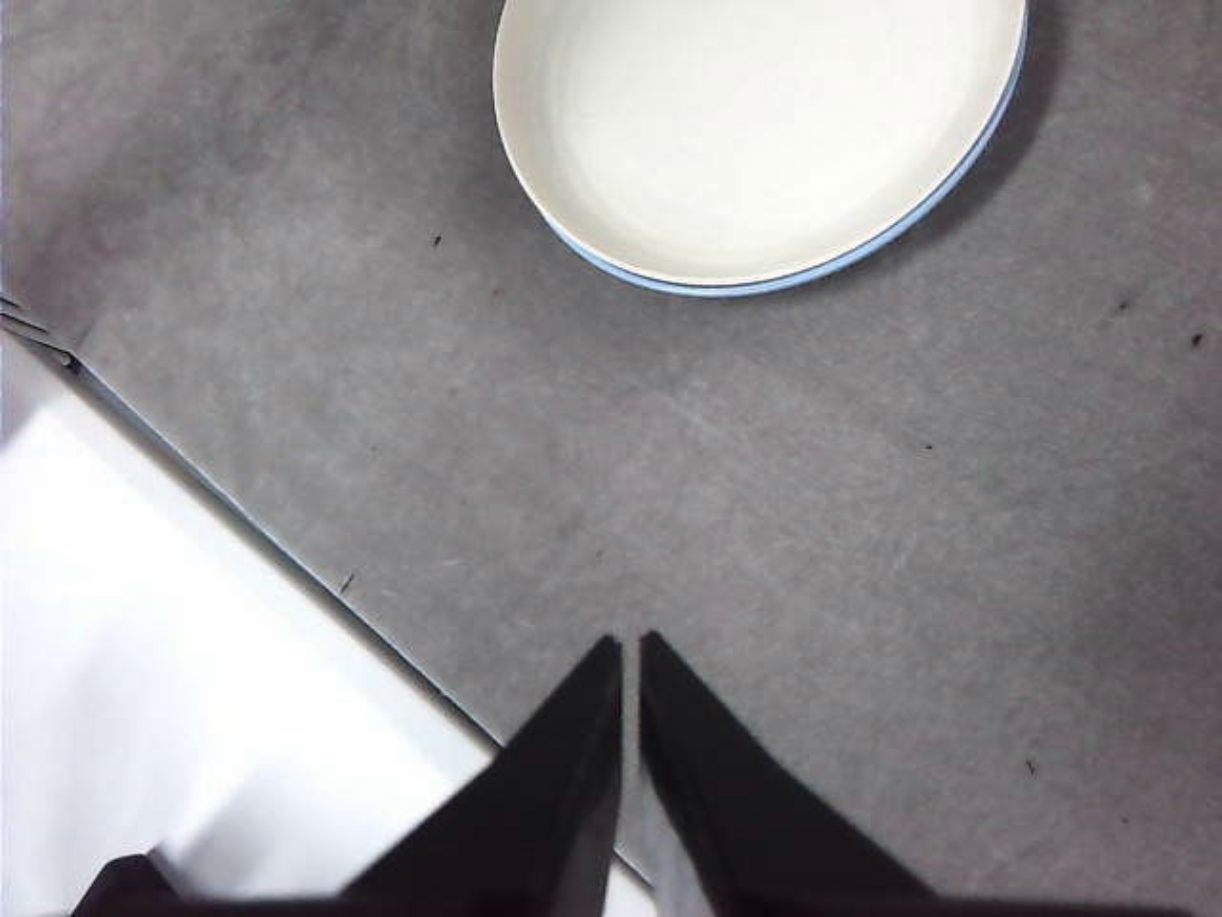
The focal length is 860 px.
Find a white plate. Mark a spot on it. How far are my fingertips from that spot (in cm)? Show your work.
Where the fingertips would meet: at (633, 662), depth ≈ 12.3 cm
White plate: at (715, 148), depth ≈ 35.2 cm
Forward = object depth - fingertip depth = 35.2 - 12.3 = 22.9 cm
Right of the fingertips ≈ 3.5 cm
Down from the fingertips ≈ -15.5 cm
Total distance = √(forward² + right² + down²) = √(22.9² + 3.5² + (-15.5)²) = 27.9 cm
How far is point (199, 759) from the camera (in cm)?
37.0
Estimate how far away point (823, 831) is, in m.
0.074
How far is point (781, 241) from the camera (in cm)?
32.9
